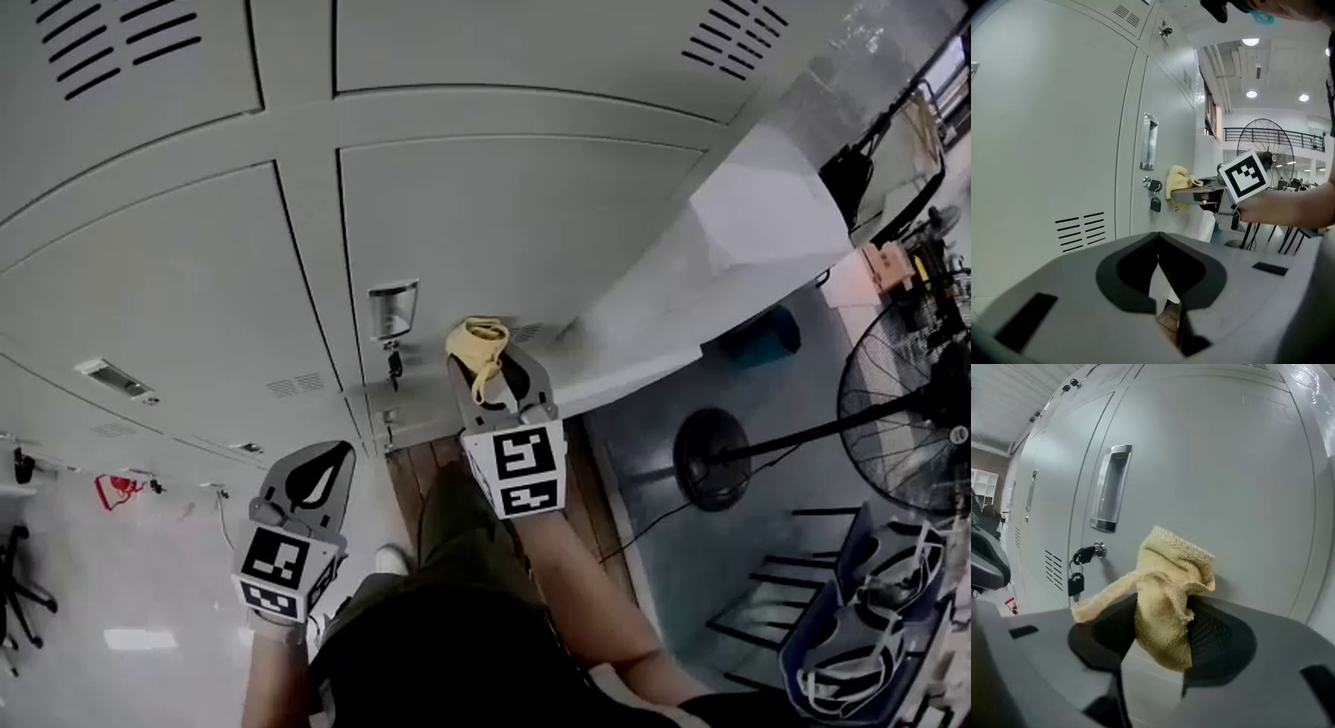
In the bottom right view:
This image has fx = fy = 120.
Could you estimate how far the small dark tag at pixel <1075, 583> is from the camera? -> 0.122 m.
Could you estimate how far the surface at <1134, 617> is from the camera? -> 0.087 m.
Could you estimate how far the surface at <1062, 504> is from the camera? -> 0.174 m.
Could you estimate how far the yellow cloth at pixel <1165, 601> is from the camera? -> 0.080 m.
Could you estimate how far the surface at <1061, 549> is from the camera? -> 0.181 m.
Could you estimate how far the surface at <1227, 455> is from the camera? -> 0.086 m.
